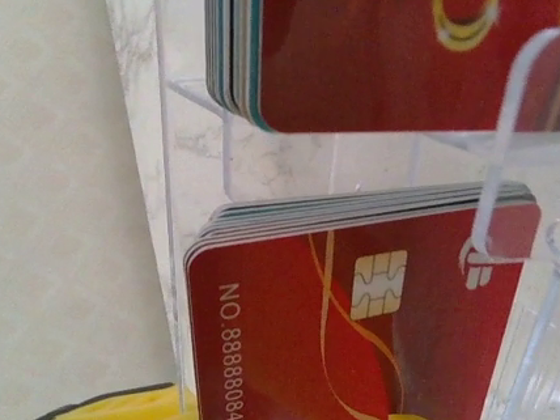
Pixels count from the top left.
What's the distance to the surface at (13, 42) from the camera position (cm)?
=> Around 52.0 cm.
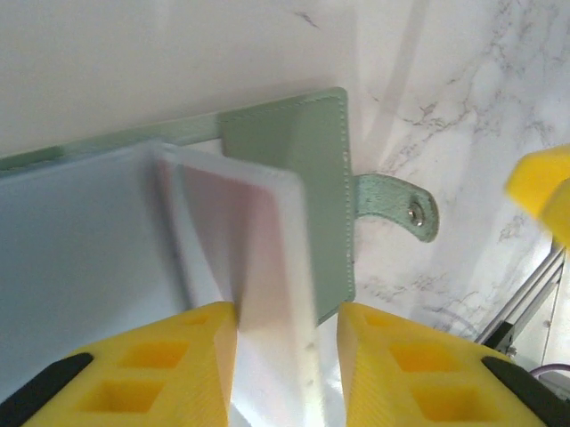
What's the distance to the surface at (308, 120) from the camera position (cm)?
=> Around 13.7 cm.
